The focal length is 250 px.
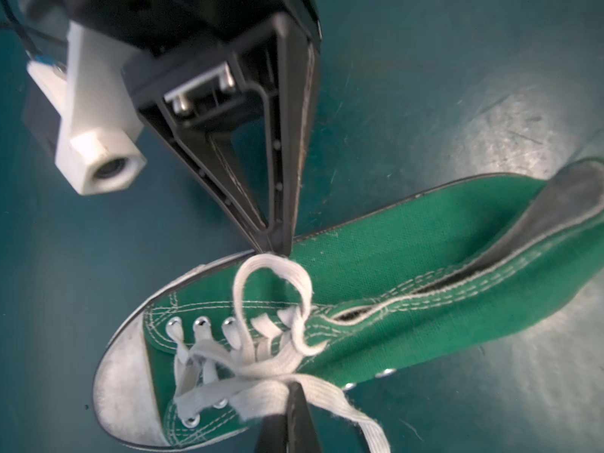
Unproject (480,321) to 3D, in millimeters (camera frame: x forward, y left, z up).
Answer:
(93, -64, -32)

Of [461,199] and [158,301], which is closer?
[461,199]

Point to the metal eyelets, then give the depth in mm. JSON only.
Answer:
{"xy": [201, 323], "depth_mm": 131}

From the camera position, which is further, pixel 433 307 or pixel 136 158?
pixel 136 158

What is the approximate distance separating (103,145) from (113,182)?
23 mm

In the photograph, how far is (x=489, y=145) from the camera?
14.6cm

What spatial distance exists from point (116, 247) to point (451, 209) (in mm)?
231

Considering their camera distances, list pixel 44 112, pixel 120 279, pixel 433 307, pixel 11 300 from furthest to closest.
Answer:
pixel 11 300 → pixel 120 279 → pixel 44 112 → pixel 433 307

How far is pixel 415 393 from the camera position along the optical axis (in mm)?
135

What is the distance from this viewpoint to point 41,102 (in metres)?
0.125

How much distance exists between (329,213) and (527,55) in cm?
12.8

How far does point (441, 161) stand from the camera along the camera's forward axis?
0.492 ft

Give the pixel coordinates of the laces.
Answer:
(265, 364)

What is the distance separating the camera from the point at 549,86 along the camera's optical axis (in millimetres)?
144

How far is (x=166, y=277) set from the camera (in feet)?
0.593

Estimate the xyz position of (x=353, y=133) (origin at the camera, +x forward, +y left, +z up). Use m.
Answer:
(0.164, -0.031, 0.053)

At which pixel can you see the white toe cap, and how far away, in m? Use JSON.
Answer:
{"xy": [124, 376], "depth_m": 0.133}

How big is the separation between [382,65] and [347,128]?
4.1 cm

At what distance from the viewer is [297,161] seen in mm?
100

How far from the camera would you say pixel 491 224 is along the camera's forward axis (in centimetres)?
10.5
